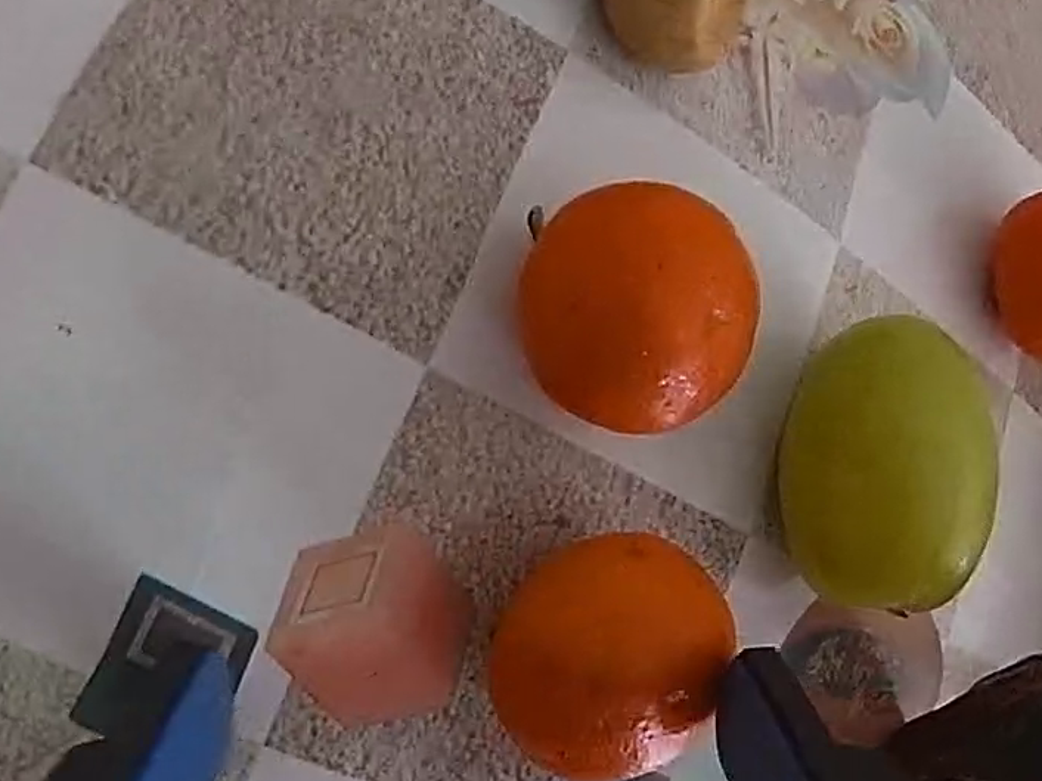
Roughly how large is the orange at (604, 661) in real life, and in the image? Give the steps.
True size ≈ 3.5 cm
Edge pixels: (530, 756), (688, 556)
Size in the image = √((688 - 530)² + (756 - 556)²) = 255 px
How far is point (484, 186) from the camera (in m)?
0.14
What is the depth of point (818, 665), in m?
0.16
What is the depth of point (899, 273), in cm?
17.2
